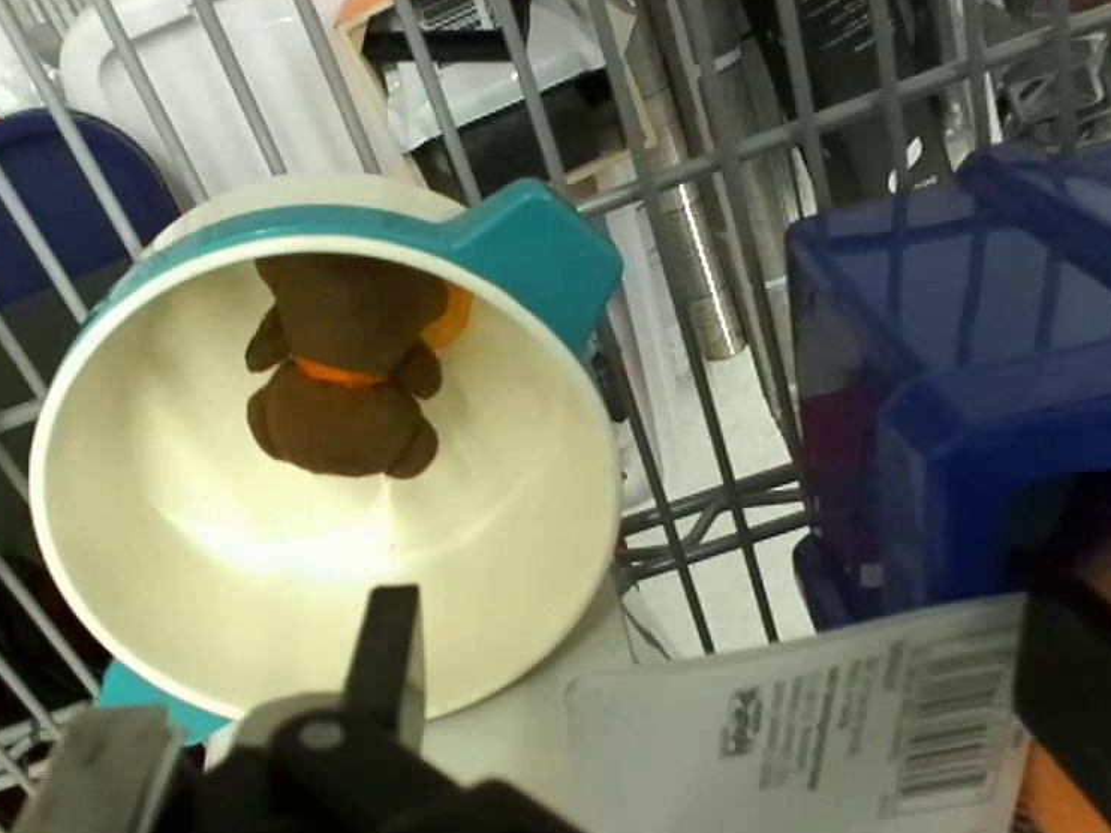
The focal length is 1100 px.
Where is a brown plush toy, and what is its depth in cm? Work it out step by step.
Pixel: (334, 415)
Endpoints: (245, 358), (441, 372)
Apparent size = sqrt((441 - 245)**2 + (372 - 358)**2) = 196 px
Actual size ~ 4.5 cm
Depth = focal length * actual size / apparent size = 1100 * 4.5 / 196 = 25.3 cm
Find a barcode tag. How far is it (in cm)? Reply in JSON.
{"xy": [821, 752], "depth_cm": 16.6}
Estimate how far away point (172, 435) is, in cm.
25.6
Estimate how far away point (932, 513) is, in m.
0.155
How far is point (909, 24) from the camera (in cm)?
70.0
